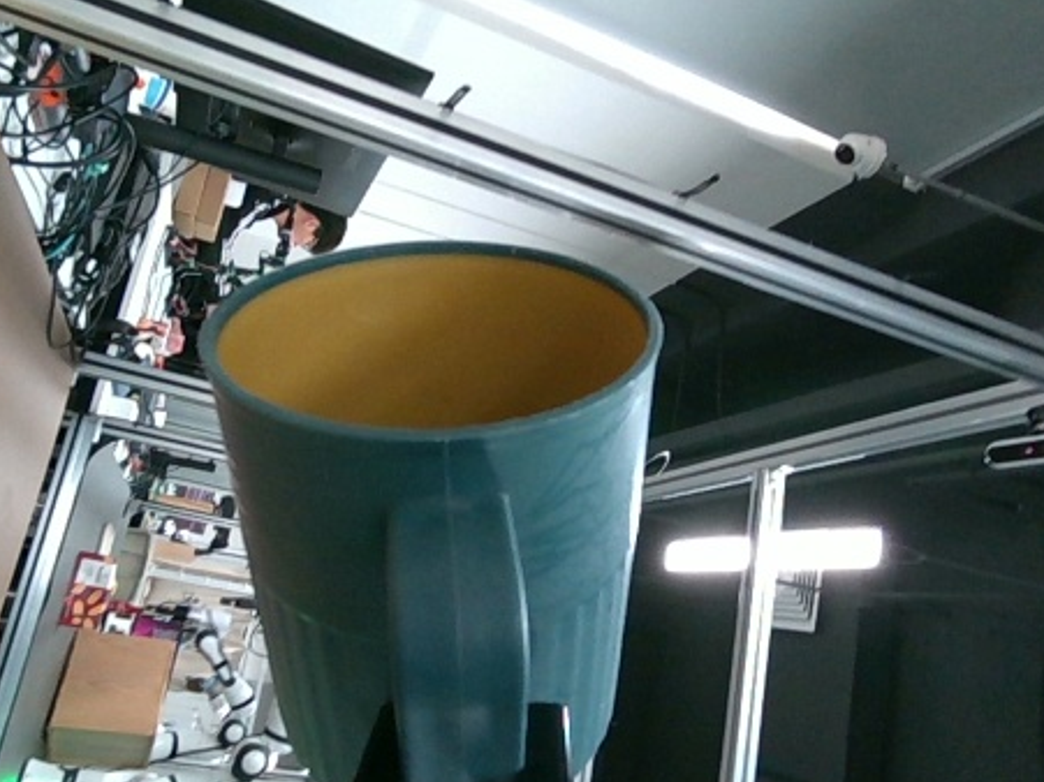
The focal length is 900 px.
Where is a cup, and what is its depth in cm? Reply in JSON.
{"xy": [434, 403], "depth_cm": 20.1}
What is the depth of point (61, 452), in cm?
218.6
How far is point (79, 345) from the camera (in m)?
1.66
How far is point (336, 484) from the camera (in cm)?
12.9
